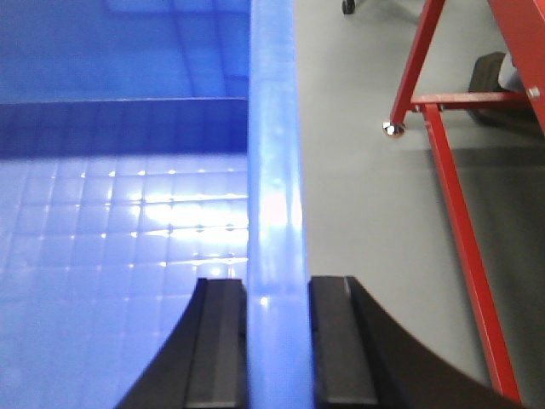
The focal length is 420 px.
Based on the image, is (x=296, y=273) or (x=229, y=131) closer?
(x=296, y=273)

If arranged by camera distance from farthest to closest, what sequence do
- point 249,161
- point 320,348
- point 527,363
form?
point 527,363
point 249,161
point 320,348

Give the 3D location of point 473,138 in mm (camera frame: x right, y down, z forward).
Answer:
(727, -188, 1530)

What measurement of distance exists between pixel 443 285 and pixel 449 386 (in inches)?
50.87

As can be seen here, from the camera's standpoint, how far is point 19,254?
0.920 feet

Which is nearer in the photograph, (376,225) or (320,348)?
(320,348)

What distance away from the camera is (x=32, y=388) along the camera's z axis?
0.244 meters

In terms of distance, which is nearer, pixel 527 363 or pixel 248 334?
pixel 248 334

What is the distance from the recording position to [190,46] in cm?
26.4

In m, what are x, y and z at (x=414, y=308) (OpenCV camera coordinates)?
(0.408, 0.337, 1.216)

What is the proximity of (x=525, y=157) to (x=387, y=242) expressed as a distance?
2.010 ft

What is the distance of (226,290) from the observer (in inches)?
4.13

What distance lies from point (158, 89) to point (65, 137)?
0.258 feet

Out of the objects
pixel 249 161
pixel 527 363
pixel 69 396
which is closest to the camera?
pixel 249 161

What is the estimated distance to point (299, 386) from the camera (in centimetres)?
9.4

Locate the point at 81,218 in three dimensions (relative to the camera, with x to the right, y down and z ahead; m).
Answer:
(-0.129, 0.019, 0.287)

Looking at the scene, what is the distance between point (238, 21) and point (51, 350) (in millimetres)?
224

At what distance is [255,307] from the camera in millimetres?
105

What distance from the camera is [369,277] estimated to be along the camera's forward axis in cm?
127.6

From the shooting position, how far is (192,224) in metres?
0.283

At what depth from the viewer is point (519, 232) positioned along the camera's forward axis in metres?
1.335

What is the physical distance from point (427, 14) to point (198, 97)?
1.098 m

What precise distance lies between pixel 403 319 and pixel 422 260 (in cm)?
19.6
